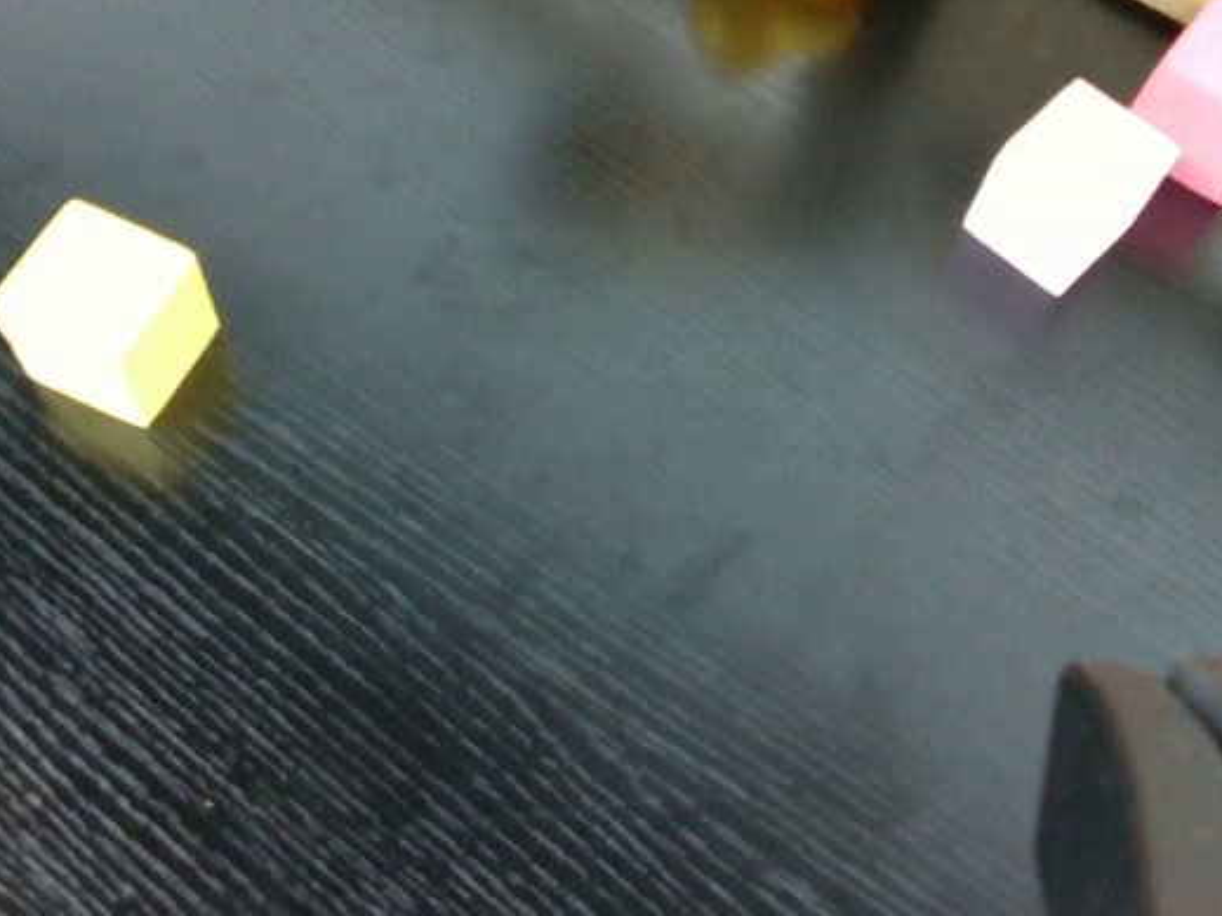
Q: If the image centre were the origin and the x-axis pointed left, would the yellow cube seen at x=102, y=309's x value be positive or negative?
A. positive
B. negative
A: A
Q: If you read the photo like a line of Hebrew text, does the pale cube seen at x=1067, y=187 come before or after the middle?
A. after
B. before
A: B
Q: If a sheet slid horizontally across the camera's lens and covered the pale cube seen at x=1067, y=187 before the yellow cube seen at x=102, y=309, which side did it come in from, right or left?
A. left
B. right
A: B
